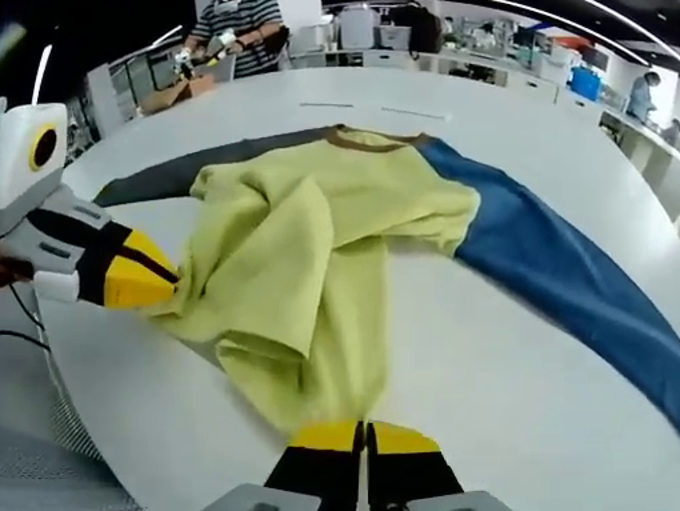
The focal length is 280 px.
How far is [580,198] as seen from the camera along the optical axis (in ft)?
0.789

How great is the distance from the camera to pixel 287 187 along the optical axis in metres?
0.201

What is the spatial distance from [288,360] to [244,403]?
3.4cm

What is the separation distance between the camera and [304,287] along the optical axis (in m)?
0.141

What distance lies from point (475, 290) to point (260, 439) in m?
0.154

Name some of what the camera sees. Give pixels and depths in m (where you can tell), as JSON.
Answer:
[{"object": "striped shirt", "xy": [235, 23]}, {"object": "blue sleeve", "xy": [575, 283], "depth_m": 0.157}]

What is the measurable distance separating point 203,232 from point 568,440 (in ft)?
0.869

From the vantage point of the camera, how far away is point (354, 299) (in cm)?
16.7

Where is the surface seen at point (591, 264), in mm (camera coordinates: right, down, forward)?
(207, 0, 166)

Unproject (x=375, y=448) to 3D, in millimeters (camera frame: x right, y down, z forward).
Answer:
(11, 64, 77)

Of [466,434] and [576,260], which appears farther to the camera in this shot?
[576,260]

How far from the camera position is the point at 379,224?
195 mm

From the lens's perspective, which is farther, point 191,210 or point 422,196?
point 191,210

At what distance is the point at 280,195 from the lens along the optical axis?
0.196m

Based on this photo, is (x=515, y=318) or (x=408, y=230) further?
(x=408, y=230)

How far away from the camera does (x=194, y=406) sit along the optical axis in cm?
12.6

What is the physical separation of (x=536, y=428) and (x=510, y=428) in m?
0.017

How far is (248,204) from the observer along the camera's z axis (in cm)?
19.6
